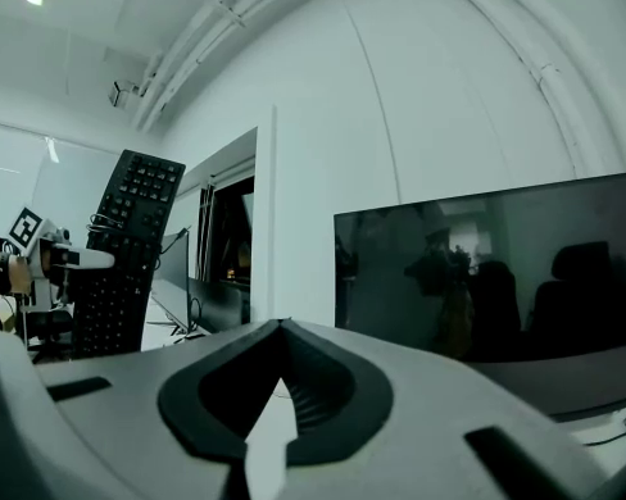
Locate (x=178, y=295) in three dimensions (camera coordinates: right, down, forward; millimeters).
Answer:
(-505, 190, 628)

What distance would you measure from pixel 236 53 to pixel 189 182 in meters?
1.232

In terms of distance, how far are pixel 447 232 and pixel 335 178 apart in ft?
1.377

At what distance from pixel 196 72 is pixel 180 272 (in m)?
2.484

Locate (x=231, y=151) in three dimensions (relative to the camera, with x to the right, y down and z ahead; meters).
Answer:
(-0.488, -0.599, 1.009)

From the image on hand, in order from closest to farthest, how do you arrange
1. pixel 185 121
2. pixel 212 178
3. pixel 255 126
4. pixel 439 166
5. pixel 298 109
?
pixel 439 166 < pixel 298 109 < pixel 255 126 < pixel 212 178 < pixel 185 121

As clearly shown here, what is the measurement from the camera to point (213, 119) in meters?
1.094

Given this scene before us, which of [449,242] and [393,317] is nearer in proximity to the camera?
[449,242]

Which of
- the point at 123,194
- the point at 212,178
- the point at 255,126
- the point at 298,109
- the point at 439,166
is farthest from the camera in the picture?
the point at 212,178

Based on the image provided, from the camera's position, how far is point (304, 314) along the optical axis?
2.149 feet

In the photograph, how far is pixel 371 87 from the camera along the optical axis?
53.7 cm

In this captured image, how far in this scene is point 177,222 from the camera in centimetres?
161.7

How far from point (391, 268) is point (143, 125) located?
10.503ft

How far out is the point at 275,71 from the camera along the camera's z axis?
786 millimetres

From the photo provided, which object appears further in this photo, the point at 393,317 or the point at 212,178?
the point at 212,178

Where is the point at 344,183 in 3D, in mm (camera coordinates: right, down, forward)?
(105, -209, 596)

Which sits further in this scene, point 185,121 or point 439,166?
point 185,121

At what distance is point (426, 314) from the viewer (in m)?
0.288

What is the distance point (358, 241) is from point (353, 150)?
0.385 metres

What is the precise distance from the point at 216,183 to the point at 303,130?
0.965m

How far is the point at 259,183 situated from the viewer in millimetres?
770

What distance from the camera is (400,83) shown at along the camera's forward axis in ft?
1.593

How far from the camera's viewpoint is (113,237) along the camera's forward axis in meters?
0.208
